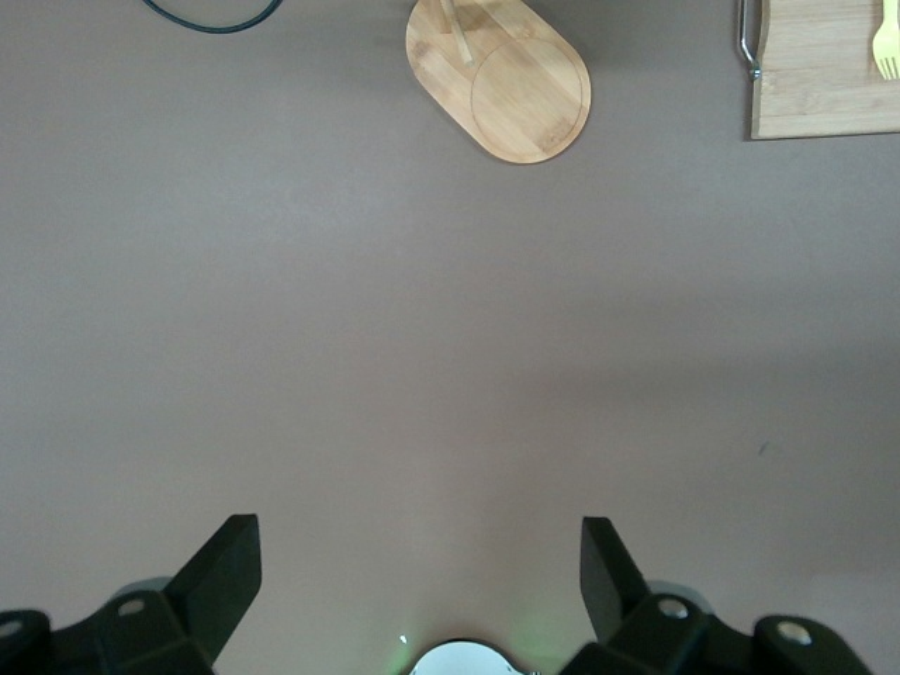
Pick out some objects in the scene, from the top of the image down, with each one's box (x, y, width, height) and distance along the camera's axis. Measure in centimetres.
oval wooden board: [406, 0, 185, 163], 58.1 cm
wooden tray: [751, 0, 149, 139], 56.2 cm

